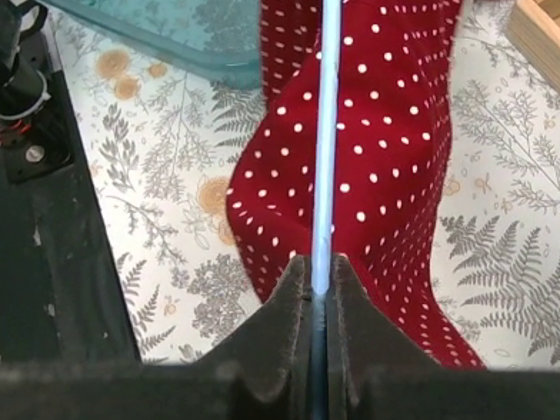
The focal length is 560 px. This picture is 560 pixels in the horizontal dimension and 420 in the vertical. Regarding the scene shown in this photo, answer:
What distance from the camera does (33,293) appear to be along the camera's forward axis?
0.553m

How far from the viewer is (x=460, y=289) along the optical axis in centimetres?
48.3

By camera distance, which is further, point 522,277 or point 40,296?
point 40,296

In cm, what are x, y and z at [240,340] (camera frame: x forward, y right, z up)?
(9.0, -0.6, -2.1)

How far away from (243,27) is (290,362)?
1.967 ft

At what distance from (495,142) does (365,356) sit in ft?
1.629

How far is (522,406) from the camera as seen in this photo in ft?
0.105

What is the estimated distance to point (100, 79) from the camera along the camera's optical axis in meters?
0.639

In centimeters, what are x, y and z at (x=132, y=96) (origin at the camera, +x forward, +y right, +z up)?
(62.2, -16.0, 12.4)

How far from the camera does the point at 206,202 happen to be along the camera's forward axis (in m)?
0.558

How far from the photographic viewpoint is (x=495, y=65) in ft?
1.842

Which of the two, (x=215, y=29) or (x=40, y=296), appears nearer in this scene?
(x=40, y=296)

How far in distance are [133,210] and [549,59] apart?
43.5cm

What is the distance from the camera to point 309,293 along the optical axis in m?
0.114

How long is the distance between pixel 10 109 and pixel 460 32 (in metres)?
0.480

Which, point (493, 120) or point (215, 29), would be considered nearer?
point (493, 120)

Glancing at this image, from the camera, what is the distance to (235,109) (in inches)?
23.37
